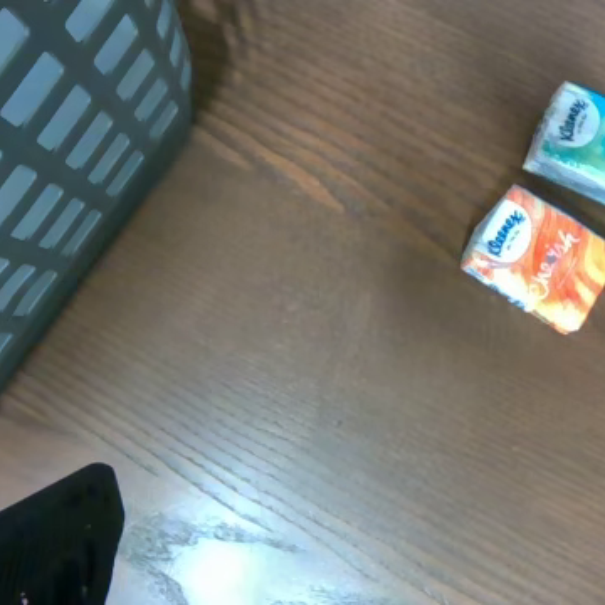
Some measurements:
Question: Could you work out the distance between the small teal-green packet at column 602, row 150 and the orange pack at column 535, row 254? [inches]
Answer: I'd say 2.8 inches.

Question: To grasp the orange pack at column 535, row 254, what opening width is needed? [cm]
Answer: About 7.4 centimetres.

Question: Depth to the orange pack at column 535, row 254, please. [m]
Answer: Roughly 0.298 metres from the viewpoint.

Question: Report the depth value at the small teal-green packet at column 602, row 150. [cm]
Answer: About 30.5 centimetres from the camera.

